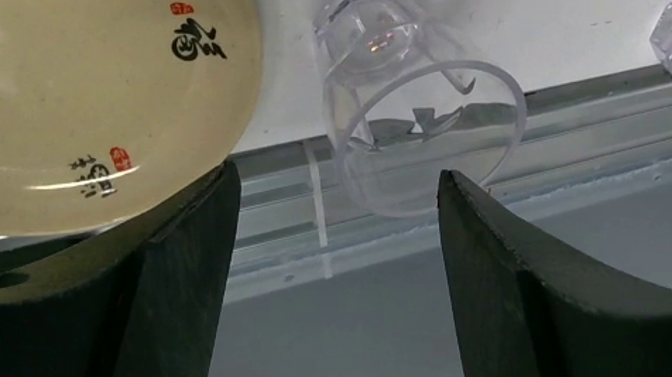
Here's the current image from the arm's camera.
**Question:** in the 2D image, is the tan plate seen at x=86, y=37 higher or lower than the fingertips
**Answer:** Higher.

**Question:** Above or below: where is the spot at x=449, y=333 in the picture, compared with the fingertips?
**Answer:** Below.

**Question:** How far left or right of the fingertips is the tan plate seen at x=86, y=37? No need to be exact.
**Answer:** Left by 9 cm.

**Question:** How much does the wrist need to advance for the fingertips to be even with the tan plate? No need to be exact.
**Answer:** 6 cm.

